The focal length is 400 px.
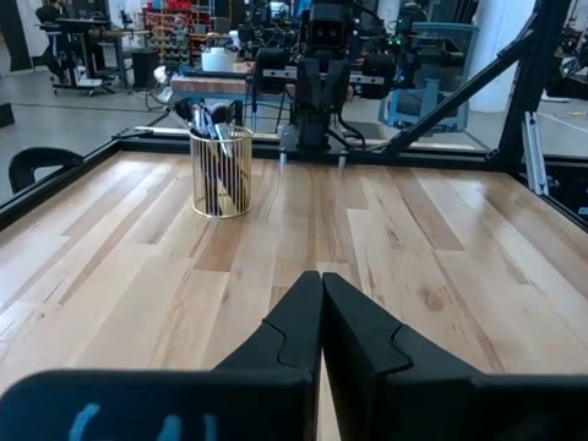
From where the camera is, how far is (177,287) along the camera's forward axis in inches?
14.83

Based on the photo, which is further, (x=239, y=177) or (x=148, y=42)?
(x=148, y=42)

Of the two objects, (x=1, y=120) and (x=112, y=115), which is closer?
(x=1, y=120)

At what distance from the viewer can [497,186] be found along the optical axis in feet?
2.220

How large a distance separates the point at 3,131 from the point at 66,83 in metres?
1.415

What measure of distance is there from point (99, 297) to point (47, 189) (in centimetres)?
26.6

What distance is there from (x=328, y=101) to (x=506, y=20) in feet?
13.607

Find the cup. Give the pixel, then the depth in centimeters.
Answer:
(222,175), 50.3 centimeters

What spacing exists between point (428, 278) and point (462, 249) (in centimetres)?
9.1

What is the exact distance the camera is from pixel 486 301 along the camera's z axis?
14.93 inches

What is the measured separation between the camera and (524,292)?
0.397 m

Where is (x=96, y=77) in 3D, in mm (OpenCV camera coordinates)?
(-2291, -1653, 4557)

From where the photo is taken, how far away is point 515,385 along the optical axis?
0.116 ft

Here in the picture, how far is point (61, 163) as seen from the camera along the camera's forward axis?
1.960 feet

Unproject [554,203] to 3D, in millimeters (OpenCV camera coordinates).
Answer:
(402, -26, 611)

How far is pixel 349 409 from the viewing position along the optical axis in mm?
77

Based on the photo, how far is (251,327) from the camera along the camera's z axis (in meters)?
0.332

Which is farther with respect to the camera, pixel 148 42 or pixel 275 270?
pixel 148 42
